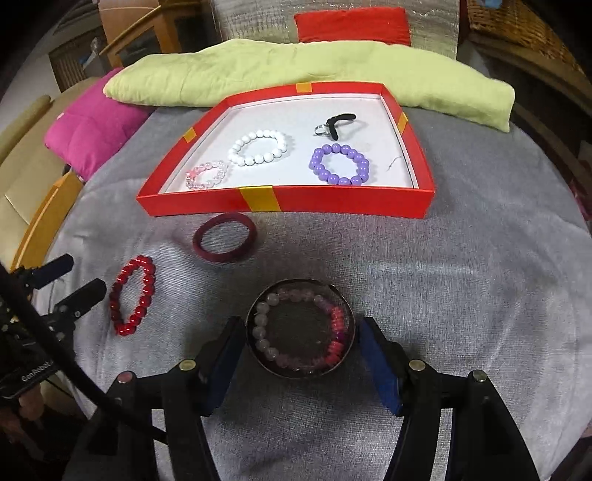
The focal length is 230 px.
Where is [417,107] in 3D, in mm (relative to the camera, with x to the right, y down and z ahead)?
(198, -257, 280)

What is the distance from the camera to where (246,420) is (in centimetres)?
10.4

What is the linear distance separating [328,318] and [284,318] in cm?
2.6

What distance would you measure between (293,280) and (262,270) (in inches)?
0.91

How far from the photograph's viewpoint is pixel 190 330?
136mm

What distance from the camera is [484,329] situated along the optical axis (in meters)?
0.108

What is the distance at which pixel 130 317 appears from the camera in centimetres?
14.0

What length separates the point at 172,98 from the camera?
1.053 feet

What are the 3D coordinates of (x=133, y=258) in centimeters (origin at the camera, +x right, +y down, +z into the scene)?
(-16.1, -0.3, 17.8)

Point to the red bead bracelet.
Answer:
(149, 285)

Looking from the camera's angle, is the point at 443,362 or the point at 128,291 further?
the point at 128,291

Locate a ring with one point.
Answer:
[335, 125]

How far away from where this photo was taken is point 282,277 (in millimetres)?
146

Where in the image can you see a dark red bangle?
[199,242]

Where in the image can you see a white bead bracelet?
(245,160)

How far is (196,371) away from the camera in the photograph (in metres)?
0.071

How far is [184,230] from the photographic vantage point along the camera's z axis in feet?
0.601

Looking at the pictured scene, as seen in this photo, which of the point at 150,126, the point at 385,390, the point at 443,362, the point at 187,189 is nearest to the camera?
the point at 385,390

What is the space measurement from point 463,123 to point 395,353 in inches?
15.87

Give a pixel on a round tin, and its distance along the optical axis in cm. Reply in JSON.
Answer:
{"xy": [299, 329], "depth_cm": 12.8}

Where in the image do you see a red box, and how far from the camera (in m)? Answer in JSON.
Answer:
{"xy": [333, 204], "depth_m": 0.160}

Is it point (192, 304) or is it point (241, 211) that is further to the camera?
point (241, 211)

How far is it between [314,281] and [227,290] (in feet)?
0.191
